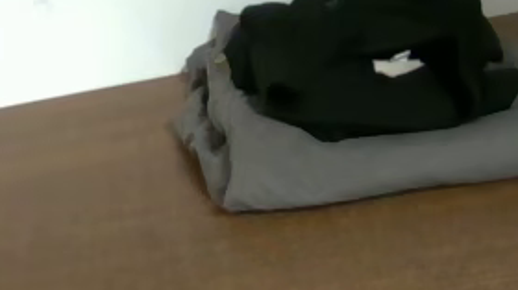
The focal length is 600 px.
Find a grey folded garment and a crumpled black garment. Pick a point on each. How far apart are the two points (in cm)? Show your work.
Grey folded garment: at (402, 154), depth: about 38.3 cm
Crumpled black garment: at (367, 36), depth: about 44.1 cm
Offset across the image: about 9.0 cm
Depth offset = 44.1 - 38.3 = 5.8 cm
Total distance = sqrt(offset across the image^2 + depth offset^2) = sqrt(9.0^2 + 5.8^2) = 10.7 cm
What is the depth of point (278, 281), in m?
0.35
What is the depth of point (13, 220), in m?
0.45
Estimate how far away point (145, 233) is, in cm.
40.6
